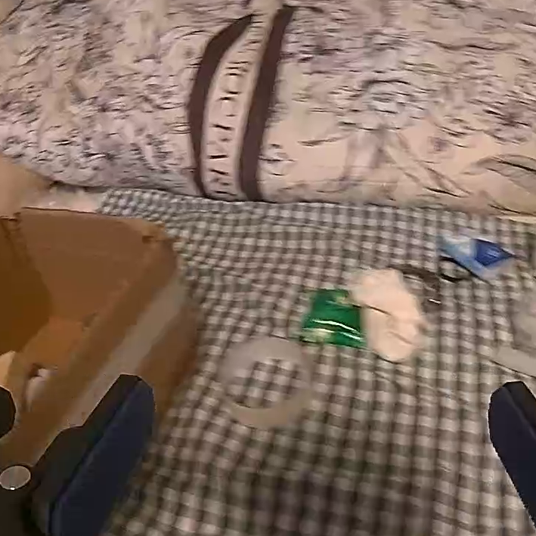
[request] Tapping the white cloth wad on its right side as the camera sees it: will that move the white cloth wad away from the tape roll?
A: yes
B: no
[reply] B
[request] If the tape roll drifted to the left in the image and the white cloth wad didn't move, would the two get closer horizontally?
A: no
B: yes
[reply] A
